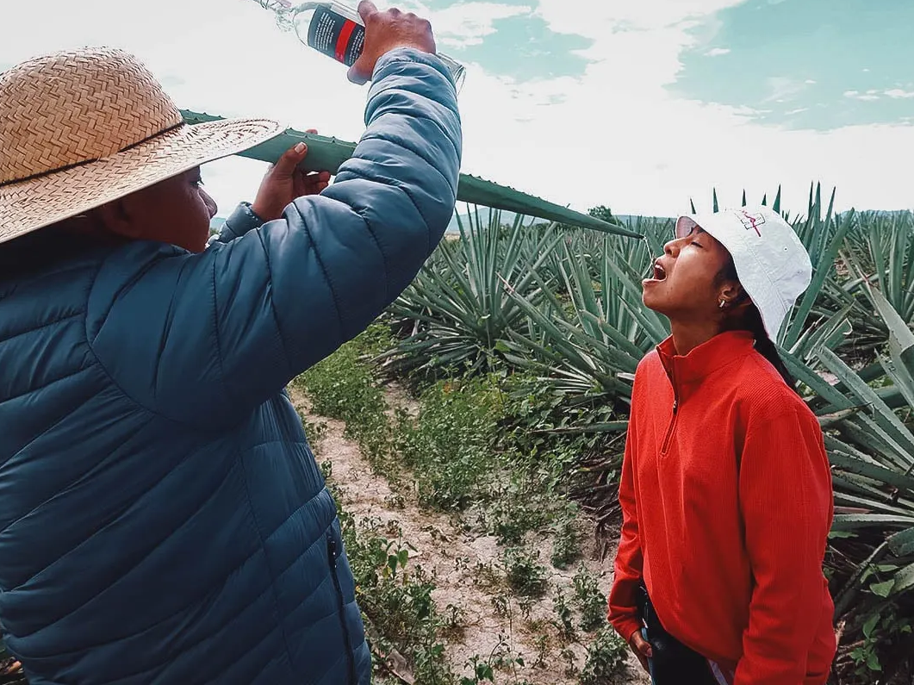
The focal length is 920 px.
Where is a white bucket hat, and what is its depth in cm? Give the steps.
Pixel: (760, 258)
Opposite edges: (721, 211), (795, 302)
Size in the image = √((795 − 721)² + (302 − 211)²) = 117 px
True size ≈ 19.4 cm
Distance from the camera = focal length × true size ÷ size in the image = 920 × 19.4 ÷ 117 = 152.5 cm
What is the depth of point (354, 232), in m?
1.040
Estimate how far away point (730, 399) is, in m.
1.479
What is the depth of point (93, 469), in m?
1.076
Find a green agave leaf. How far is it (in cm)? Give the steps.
Pixel: (469, 183)
Opposite edges: (183, 119), (639, 237)
Size in the image = √((639 − 183)² + (237 − 119)²) = 471 px
True size ≈ 71.8 cm
Distance from the camera = focal length × true size ÷ size in the image = 920 × 71.8 ÷ 471 = 140.2 cm
